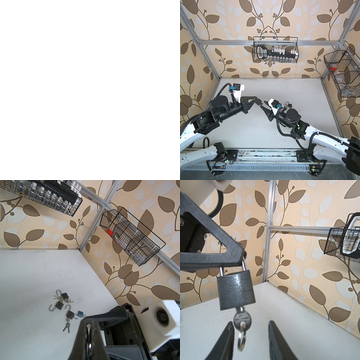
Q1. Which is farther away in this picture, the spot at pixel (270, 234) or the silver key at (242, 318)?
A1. The spot at pixel (270, 234).

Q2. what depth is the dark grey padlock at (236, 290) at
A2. Looks like 9 centimetres.

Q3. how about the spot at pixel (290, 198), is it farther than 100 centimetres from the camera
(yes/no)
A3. no

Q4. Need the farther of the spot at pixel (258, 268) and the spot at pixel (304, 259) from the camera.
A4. The spot at pixel (258, 268) is further.

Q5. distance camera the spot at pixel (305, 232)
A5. The depth is 62 centimetres.

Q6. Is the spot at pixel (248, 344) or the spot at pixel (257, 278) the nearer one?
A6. The spot at pixel (248, 344) is nearer.

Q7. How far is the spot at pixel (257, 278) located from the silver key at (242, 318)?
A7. Just about 84 centimetres.

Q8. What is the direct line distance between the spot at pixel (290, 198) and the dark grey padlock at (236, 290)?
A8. My estimate is 75 centimetres.

